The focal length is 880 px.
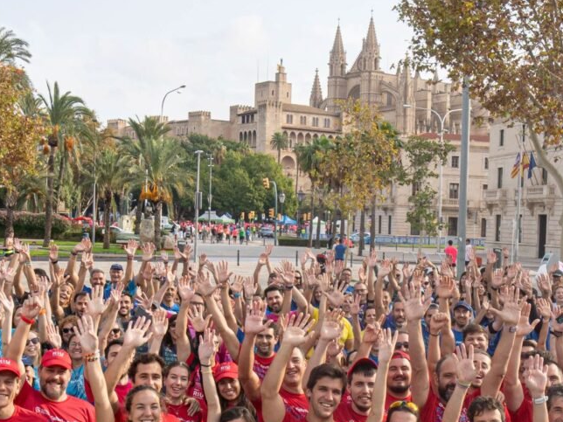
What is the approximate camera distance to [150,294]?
1046 cm

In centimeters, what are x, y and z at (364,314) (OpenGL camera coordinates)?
(82, -102, -864)

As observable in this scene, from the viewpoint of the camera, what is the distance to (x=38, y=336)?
6778 millimetres

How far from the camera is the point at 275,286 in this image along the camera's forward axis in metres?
9.19

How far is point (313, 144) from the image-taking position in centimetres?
7793

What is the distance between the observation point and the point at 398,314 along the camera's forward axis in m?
8.83

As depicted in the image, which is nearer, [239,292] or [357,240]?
[239,292]

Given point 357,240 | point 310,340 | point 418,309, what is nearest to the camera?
point 418,309

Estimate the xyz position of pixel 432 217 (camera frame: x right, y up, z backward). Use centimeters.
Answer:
(1331, -58, -7734)

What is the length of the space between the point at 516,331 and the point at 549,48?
1430cm

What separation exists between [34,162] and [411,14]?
22009mm

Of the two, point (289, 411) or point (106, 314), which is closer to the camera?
point (289, 411)

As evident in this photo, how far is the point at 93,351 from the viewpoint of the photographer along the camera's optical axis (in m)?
4.88

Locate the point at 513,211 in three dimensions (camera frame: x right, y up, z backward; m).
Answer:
(18.32, -0.02, -68.92)

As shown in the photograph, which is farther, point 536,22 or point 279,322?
point 536,22

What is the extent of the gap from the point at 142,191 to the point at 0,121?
2463 centimetres

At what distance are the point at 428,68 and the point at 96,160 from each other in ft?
129

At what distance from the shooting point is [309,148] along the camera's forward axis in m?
79.9

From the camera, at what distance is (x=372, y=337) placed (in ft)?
19.4

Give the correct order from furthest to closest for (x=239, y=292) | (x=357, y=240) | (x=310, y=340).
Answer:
(x=357, y=240) > (x=239, y=292) > (x=310, y=340)

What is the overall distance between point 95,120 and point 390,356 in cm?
5328

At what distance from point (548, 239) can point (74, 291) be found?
58440 mm

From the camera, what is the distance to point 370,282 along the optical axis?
12.3 meters
